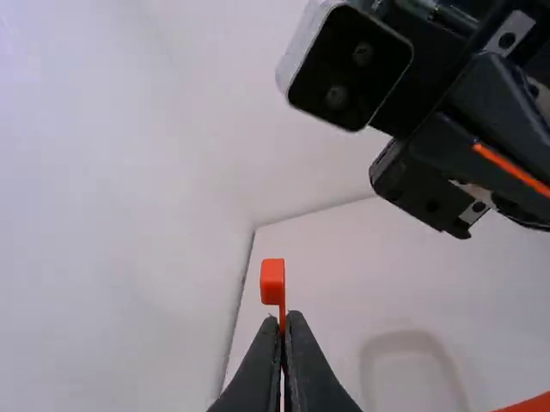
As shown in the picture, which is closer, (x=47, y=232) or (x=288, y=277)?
(x=47, y=232)

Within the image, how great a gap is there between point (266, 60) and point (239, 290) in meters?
0.582

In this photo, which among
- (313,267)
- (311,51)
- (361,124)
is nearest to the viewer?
(311,51)

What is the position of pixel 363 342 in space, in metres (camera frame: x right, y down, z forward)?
(0.135, 0.222, 0.555)

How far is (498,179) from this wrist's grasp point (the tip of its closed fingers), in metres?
0.081

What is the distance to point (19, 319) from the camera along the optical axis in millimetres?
340

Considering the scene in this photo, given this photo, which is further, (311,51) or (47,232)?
(47,232)

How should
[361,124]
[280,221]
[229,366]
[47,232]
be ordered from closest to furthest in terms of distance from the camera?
[361,124] < [47,232] < [229,366] < [280,221]

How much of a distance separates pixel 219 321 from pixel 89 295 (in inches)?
13.22

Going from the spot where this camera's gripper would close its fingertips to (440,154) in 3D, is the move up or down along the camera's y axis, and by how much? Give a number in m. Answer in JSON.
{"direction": "up", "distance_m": 0.055}

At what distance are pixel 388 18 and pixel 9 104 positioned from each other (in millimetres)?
462

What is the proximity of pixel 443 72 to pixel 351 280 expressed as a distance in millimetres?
632

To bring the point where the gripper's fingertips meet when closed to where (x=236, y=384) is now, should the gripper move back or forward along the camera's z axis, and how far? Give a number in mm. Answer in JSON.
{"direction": "back", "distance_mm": 36}

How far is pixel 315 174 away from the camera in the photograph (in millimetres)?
998

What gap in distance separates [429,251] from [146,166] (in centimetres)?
61.0

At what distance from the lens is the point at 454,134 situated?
12.4 cm

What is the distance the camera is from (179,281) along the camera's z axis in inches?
24.56

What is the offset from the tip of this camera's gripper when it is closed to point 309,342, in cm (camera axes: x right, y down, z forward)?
(0.6, -0.5, -2.1)

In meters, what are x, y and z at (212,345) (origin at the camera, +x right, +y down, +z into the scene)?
(-0.139, 0.271, 0.664)

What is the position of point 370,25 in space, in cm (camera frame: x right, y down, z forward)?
(3.2, -6.8, 12.2)

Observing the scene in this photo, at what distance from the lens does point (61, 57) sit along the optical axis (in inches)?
19.80

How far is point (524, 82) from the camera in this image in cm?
11.4

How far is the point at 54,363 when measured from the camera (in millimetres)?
360

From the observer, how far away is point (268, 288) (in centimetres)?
7.6

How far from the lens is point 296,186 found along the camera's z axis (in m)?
1.020

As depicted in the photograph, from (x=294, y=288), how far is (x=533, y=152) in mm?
709
